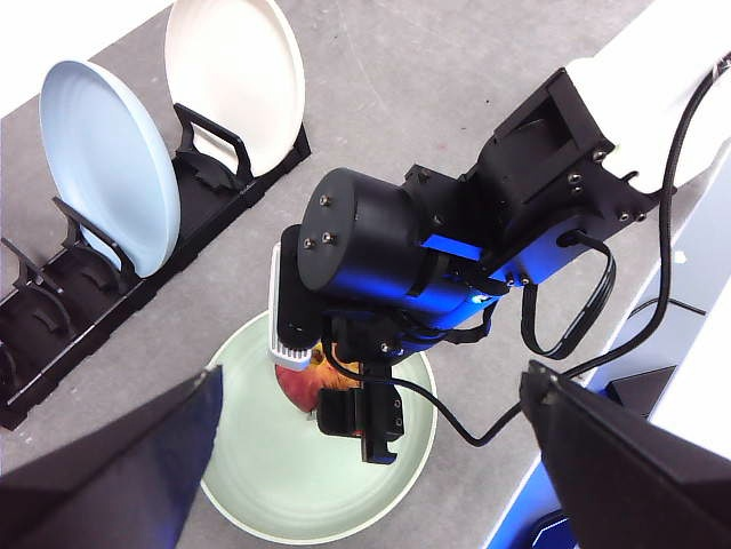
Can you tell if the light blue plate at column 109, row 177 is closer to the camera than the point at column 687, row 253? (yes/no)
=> yes
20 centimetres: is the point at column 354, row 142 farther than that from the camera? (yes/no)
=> yes
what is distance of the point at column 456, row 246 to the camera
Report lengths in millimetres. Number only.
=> 231
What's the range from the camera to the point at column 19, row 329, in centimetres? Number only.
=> 50.9
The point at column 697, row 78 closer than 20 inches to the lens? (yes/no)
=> yes
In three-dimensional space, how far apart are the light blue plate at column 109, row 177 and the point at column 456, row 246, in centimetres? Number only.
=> 41.1
